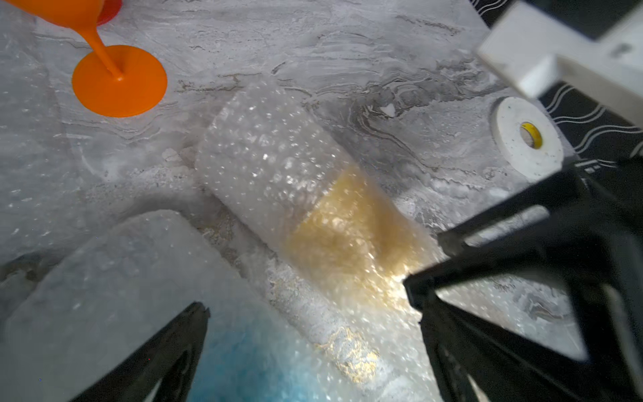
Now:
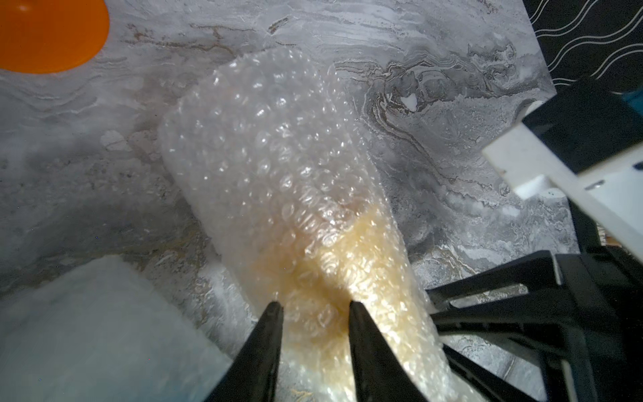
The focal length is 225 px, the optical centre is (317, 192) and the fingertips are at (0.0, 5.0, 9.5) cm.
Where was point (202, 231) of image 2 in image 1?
[230, 213]
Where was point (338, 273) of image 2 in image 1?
[330, 225]
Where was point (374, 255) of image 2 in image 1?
[355, 208]
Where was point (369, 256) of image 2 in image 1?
[351, 209]
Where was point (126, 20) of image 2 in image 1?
[177, 78]
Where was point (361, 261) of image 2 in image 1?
[345, 214]
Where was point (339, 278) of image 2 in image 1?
[332, 228]
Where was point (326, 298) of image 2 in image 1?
[327, 245]
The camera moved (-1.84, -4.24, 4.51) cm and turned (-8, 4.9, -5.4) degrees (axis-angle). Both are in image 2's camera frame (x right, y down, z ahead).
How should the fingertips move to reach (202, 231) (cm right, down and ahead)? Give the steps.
Same point in image 1: (230, 213)
Lens distortion: small
With the camera's turn undone = (230, 213) rotated by (8, -4.9, 5.4) degrees = (207, 172)
Shift in y = 172 - 231 = -59 px
Pixels from centre = 172 - 192 = -20 px
Depth = (focal length * move down - pixels from centre * move ahead) / shift = (225 * (-4.24) - (-20) * 4.51) / (-59) = (-954 - (-90.2)) / (-59) = -863.8 / (-59) = 14.6 cm
Right of the camera = (x - centre x) * depth / focal length = (202 - 317) * 14.6 / 225 = -7.5 cm
Down from the camera = (y - centre y) * depth / focal length = (231 - 192) * 14.6 / 225 = 2.5 cm
From the fingertips = (right, down, depth) - fingertips = (-7.5, 2.5, 14.6) - (0.0, 5.0, 9.5) = (-7.5, -2.5, 5.1) cm
Between the fingers? no
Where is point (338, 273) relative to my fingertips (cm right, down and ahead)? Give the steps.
Same point in image 1: (330, 225)
Lens distortion: small
With the camera's turn undone = (330, 225) rotated by (8, -4.9, 5.4) degrees = (309, 194)
Shift in y = 194 - 273 = -79 px
Pixels from centre = 194 - 192 = 2 px
Depth = (focal length * move down - pixels from centre * move ahead) / shift = (225 * (-4.24) - 2 * 4.51) / (-79) = (-954 - 9.02) / (-79) = -963.02 / (-79) = 12.2 cm
Right of the camera: about 1.1 cm
Down from the camera: about 4.1 cm
From the fingertips = (right, down, depth) - fingertips = (1.1, 4.1, 12.2) - (0.0, 5.0, 9.5) = (1.1, -0.9, 2.7) cm
Between the fingers? no
